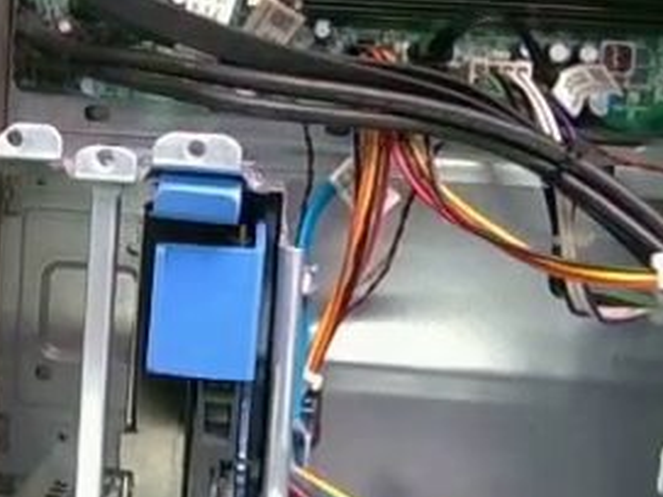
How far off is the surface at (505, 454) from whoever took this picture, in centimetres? 36.1 centimetres
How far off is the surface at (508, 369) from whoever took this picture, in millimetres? 358 millimetres
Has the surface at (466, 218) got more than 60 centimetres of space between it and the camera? no
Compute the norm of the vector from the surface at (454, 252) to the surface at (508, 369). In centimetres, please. 4.6 centimetres
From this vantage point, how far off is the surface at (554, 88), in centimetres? 31.7 centimetres
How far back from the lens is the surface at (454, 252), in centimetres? 35.3 centimetres
